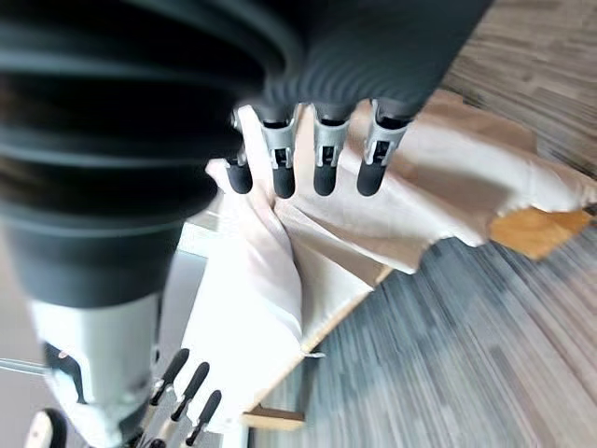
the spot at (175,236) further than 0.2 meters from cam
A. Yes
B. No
B.
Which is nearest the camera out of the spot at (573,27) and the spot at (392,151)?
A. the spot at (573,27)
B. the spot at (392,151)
B.
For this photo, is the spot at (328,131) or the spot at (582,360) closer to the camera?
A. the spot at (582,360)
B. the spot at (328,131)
B.
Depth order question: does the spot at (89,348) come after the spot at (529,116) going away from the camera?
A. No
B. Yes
A.
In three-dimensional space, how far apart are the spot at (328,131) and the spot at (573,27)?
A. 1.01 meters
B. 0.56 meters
A.
